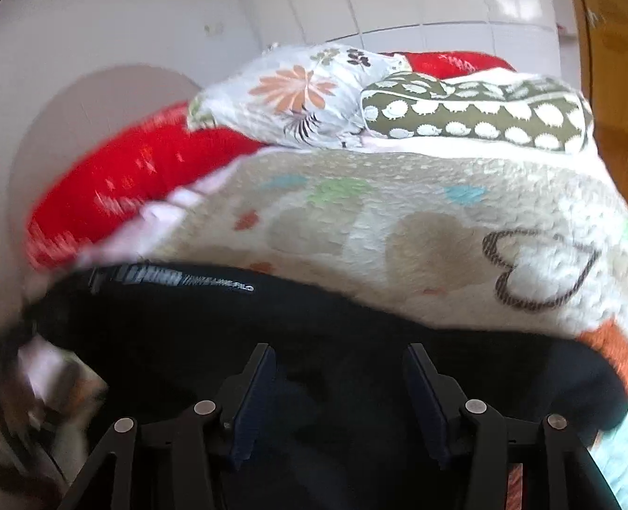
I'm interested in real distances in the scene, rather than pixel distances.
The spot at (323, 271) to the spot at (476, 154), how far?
0.293 metres
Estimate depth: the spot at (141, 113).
1.304 metres
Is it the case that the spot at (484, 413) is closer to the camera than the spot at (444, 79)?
yes
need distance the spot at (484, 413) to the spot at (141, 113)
1.842 metres
